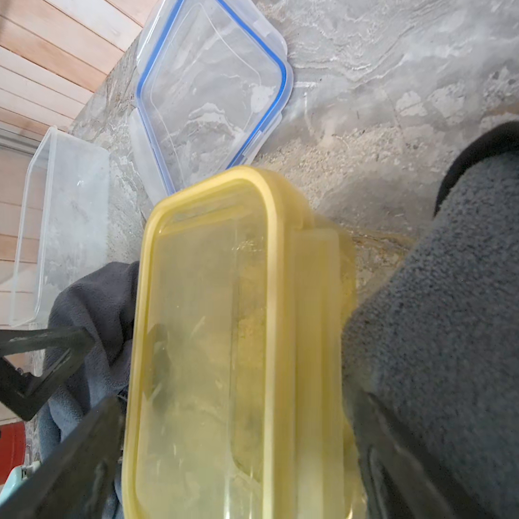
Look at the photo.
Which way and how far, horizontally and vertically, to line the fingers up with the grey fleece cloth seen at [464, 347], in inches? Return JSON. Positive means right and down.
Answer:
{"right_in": 2.5, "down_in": -0.8}
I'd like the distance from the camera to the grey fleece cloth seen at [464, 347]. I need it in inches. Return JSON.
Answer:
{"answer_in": 3.5}
